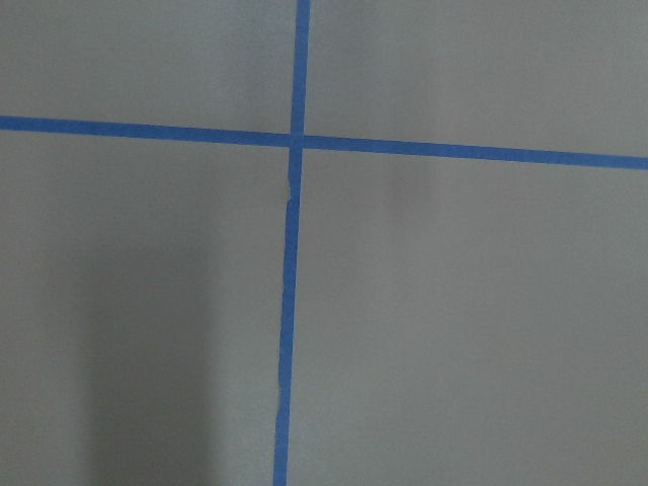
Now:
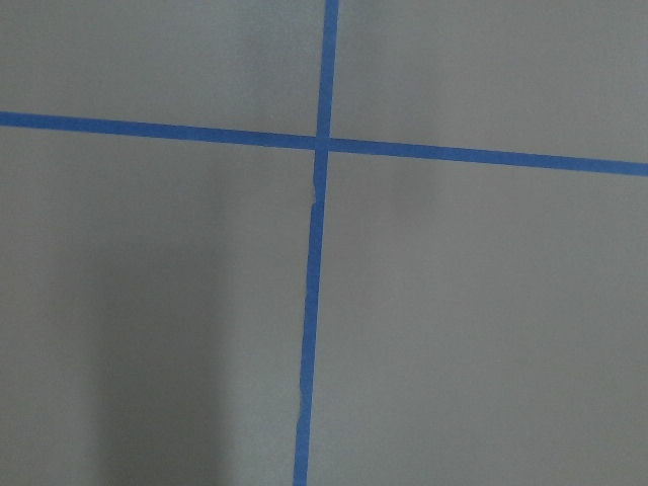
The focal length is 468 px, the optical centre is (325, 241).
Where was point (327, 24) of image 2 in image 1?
[299, 24]
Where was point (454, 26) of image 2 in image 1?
[424, 24]
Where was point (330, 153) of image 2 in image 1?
[305, 150]
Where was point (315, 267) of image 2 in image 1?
[291, 263]
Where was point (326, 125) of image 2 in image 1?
[300, 122]
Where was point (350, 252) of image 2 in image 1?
[326, 247]
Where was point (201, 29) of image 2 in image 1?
[175, 30]
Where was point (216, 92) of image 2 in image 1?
[190, 92]
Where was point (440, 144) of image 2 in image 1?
[413, 139]
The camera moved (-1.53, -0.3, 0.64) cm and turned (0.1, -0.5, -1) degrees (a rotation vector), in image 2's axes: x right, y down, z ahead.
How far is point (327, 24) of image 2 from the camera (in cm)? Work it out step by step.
Same point in image 1: (299, 24)
Lens distortion: small
Without the rotation = (299, 24) rotated by (-0.1, 0.5, 1) degrees = (307, 25)
Parallax in x = 307 - 327 = -20 px
Pixels from centre = 307 - 325 = -18 px
Depth = (focal length × move right - pixels from centre × move ahead) / parallax = (468 × (-1.53) - (-18) × 0.64) / (-20) = (-716.04 - (-11.52)) / (-20) = -704.52 / (-20) = 35.2 cm
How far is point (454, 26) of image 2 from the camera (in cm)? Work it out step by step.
Same point in image 1: (424, 24)
Lens distortion: small
Without the rotation = (424, 24) rotated by (-0.1, 0.5, 1) degrees = (432, 26)
Parallax in x = 432 - 454 = -22 px
Pixels from centre = 432 - 325 = 107 px
Depth = (focal length × move right - pixels from centre × move ahead) / parallax = (468 × (-1.53) - 107 × 0.64) / (-22) = (-716.04 - 68.48) / (-22) = -784.52 / (-22) = 35.7 cm
